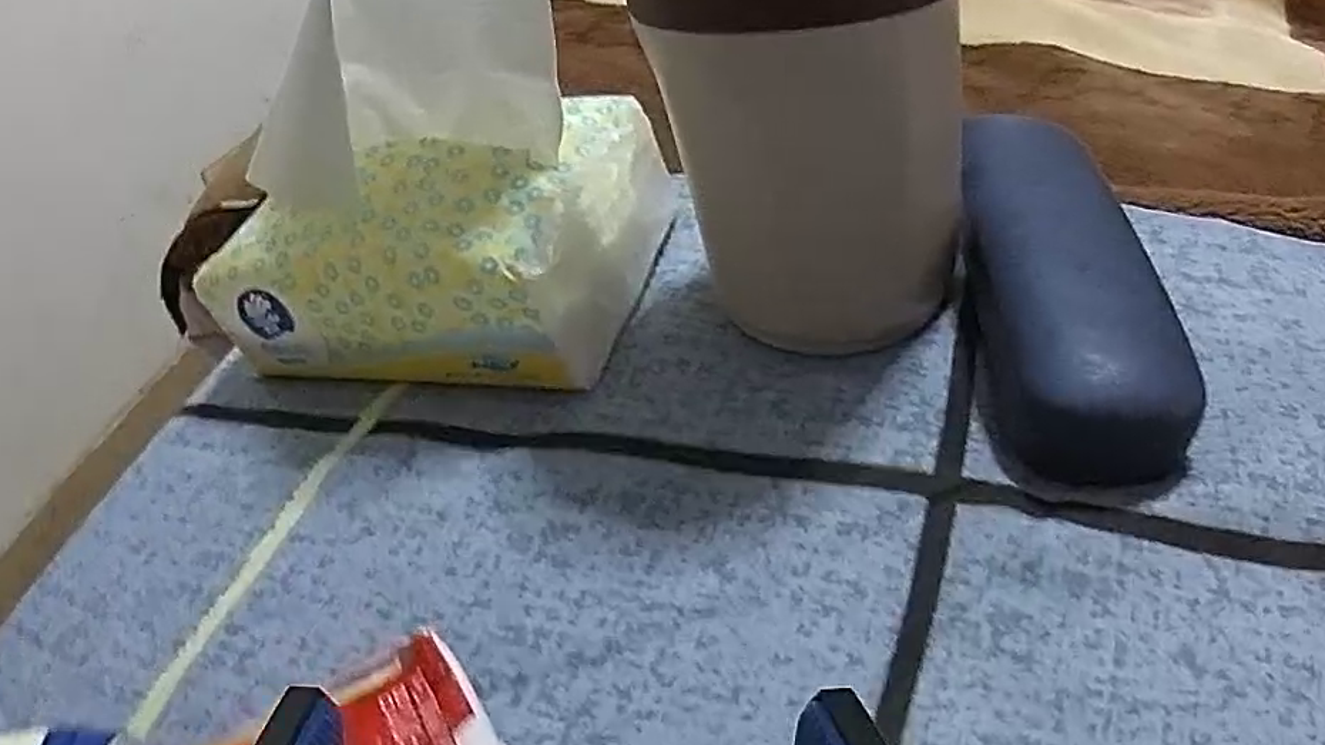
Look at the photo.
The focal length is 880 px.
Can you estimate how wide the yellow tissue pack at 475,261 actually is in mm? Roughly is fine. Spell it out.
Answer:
Seventy-four millimetres
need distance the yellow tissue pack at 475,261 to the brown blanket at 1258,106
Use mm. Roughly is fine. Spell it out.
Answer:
Four hundred fifty-five millimetres
